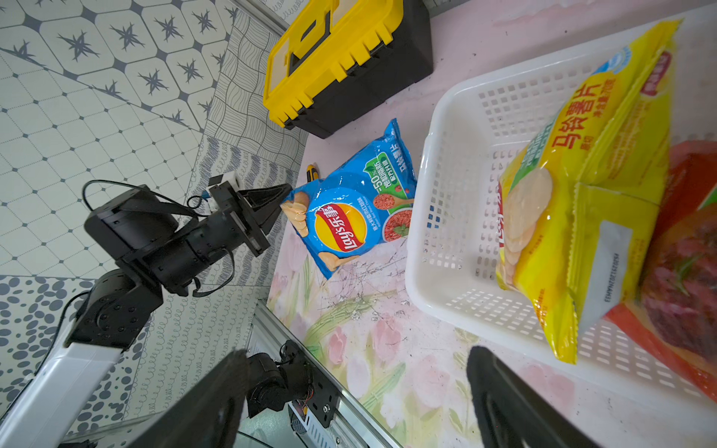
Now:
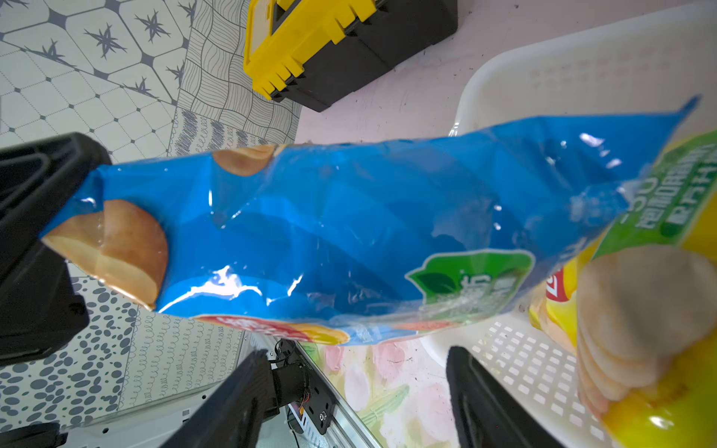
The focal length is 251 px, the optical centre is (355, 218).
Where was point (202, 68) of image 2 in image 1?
[226, 103]
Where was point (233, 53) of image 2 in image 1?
[252, 92]
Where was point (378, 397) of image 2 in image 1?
[378, 380]
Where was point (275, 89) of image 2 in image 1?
[288, 118]
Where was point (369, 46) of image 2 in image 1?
[365, 84]
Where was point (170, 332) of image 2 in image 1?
[179, 340]
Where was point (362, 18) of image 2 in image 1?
[360, 63]
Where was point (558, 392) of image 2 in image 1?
[514, 320]
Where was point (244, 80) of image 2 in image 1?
[260, 113]
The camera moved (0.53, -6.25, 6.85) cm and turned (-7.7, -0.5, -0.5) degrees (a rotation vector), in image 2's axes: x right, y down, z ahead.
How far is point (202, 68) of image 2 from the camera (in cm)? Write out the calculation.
Match in image 1: (226, 103)
Lens distortion: small, but non-square pixels can throw off triangulation
Depth by eye ≈ 54.1 cm
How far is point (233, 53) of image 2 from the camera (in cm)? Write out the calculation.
Match in image 1: (252, 92)
Lens distortion: small, but non-square pixels can throw off triangulation
Depth by eye ≈ 57.3 cm
